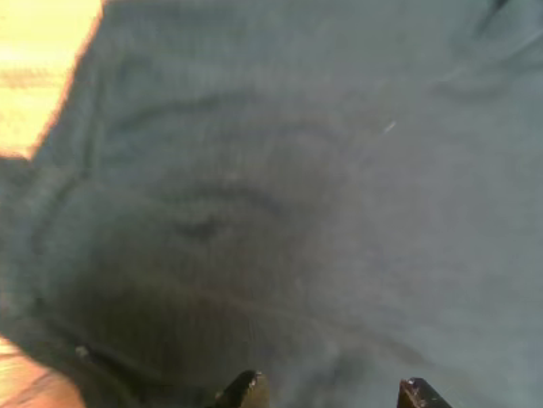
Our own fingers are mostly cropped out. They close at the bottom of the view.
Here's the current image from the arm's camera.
You point straight at the cloth seen at <356, 191> after moving 0.8 cm right and 1.9 cm up.
The along-axis distance from the fingertips to the cloth seen at <356, 191> works out to 7.5 cm.
